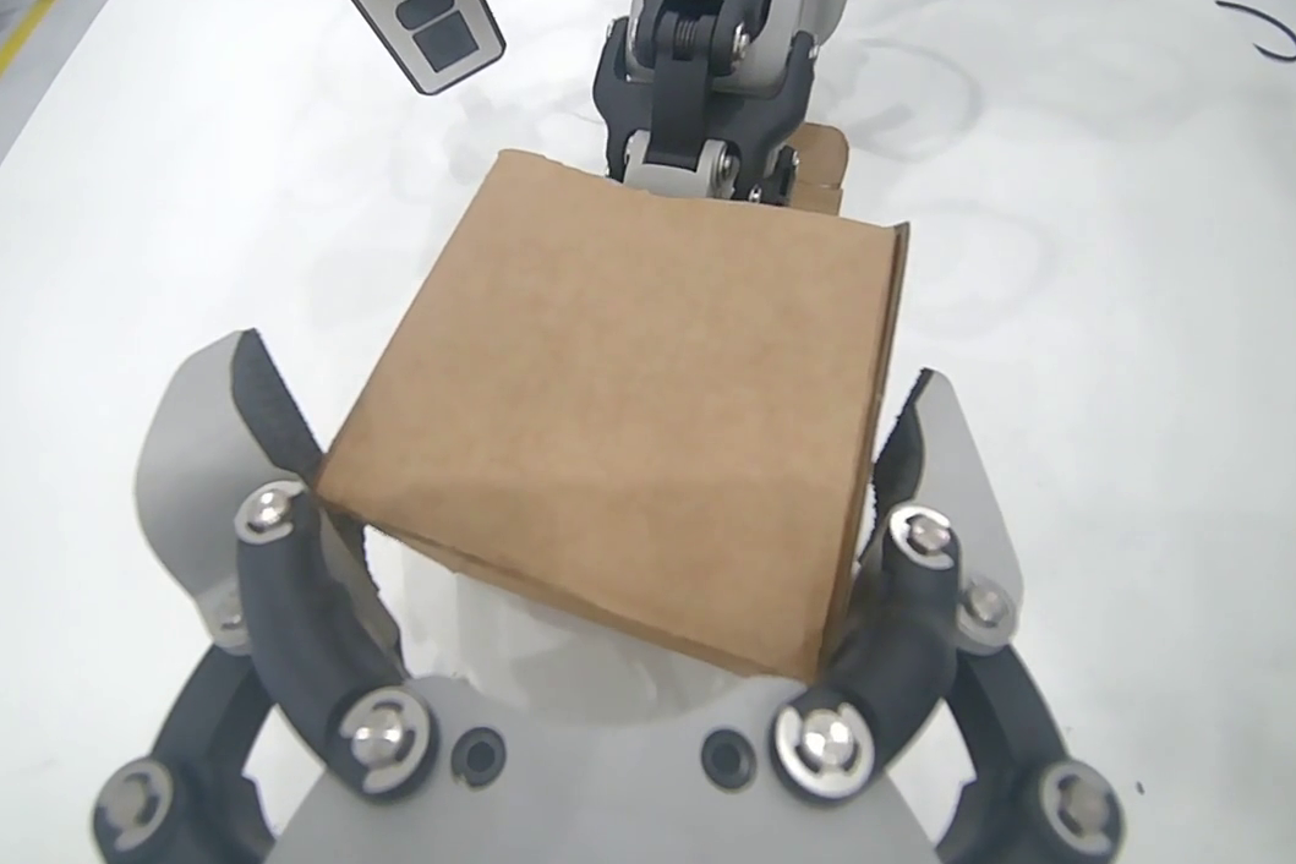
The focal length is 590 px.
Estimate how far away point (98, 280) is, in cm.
22.5
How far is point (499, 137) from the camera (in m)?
0.241
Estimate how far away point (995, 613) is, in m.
0.077
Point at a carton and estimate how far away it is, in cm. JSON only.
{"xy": [624, 411], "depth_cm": 9.2}
